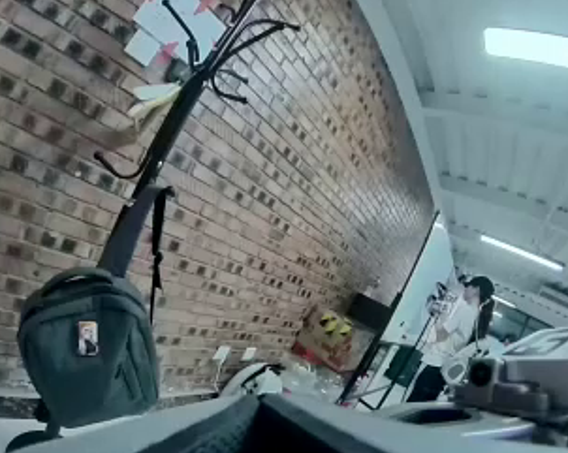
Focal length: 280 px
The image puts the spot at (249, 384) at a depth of 4.7 feet.
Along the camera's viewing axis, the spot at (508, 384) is 0.5 feet out.
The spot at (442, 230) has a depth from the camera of 6.1 feet.
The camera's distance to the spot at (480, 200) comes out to 11.2 feet.
